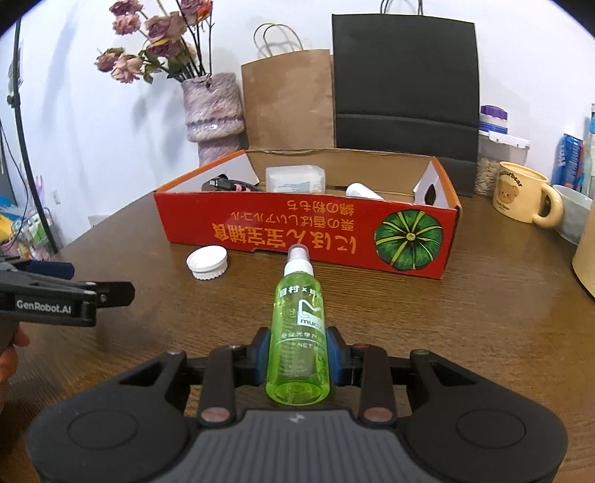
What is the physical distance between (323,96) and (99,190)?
40.32 inches

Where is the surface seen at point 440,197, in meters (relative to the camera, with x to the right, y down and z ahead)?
(0.149, -0.074, 0.257)

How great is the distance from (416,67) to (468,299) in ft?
1.270

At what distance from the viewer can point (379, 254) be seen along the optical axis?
0.243 m

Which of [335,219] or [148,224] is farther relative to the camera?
[148,224]

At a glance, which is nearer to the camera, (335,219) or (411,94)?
(335,219)

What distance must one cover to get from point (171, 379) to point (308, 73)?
0.567m

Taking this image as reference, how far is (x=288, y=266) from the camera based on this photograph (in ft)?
0.626

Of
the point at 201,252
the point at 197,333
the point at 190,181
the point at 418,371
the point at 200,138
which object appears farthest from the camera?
the point at 200,138

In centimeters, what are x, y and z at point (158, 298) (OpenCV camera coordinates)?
(-13.7, 3.0, 24.4)

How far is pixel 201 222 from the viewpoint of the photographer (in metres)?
0.298

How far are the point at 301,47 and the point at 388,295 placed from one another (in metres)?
0.555

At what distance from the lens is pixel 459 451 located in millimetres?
39

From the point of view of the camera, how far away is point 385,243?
234 mm

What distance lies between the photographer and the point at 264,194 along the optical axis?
0.247 metres

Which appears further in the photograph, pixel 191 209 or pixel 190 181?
pixel 190 181

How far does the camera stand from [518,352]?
0.155 m

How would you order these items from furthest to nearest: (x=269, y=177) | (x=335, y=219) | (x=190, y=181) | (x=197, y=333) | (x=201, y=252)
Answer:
(x=269, y=177) → (x=190, y=181) → (x=201, y=252) → (x=335, y=219) → (x=197, y=333)

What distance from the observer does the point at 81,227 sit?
3.754 ft

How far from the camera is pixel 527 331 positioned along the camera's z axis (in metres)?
0.169

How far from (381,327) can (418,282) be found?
70mm

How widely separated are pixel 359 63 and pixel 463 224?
320mm

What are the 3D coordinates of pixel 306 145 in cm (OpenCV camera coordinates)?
(1.5, -24.8, 52.1)
